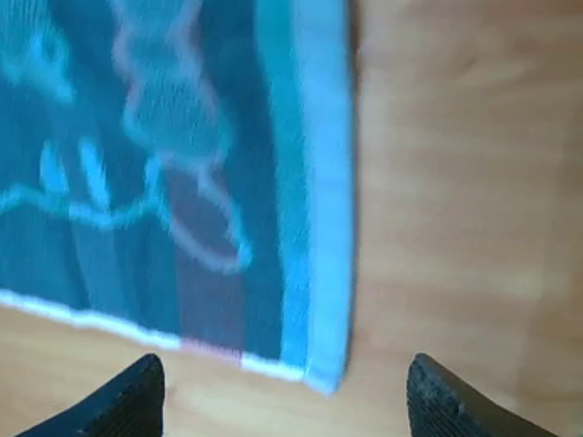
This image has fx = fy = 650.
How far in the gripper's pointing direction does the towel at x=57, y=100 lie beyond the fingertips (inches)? approx. 4.6 in
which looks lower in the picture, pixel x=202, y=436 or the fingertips pixel x=202, y=436
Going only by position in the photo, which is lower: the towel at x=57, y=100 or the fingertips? the fingertips
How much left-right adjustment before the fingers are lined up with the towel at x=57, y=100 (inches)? 3.2 in to the left
